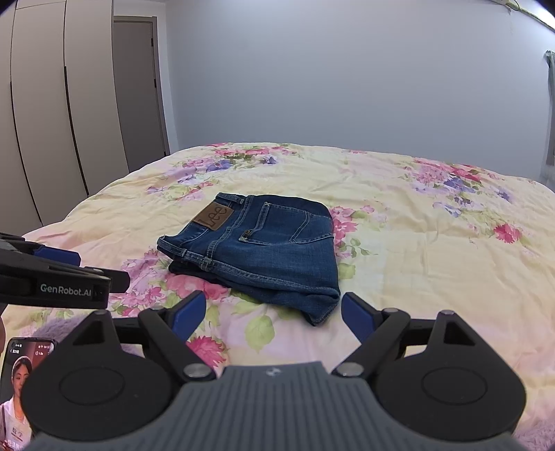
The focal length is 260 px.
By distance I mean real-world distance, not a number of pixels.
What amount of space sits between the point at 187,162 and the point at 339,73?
1533 millimetres

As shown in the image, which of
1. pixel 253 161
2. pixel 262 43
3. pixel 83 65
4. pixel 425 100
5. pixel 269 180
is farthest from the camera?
pixel 262 43

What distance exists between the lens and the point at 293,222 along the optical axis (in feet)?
1.515

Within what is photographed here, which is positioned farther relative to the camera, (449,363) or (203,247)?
(203,247)

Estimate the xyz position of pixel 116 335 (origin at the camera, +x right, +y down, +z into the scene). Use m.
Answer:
(-0.050, 0.032, 0.066)

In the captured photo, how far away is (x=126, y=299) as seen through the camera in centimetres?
33.2

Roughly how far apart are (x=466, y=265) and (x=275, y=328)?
339 millimetres

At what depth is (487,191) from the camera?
0.590 metres

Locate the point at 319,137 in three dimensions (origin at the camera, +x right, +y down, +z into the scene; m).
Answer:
(0.379, -0.805, 2.080)

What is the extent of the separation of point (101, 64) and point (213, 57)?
3.914 feet

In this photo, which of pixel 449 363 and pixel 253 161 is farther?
pixel 253 161

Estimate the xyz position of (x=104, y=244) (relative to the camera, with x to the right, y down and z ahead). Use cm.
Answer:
(-33.6, 2.3, 44.0)

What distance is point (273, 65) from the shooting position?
1927 millimetres

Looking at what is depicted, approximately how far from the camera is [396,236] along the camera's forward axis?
45.5 centimetres

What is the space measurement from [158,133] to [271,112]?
1.346m

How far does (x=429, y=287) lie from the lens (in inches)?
13.19

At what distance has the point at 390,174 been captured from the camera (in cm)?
71.8

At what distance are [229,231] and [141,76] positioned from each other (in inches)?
106.96

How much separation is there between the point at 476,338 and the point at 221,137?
9.059 feet

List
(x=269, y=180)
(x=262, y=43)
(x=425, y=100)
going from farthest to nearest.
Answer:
(x=262, y=43), (x=425, y=100), (x=269, y=180)

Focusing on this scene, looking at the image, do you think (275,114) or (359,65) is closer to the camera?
(359,65)

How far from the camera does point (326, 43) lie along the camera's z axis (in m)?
1.643

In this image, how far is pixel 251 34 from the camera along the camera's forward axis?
72.75 inches
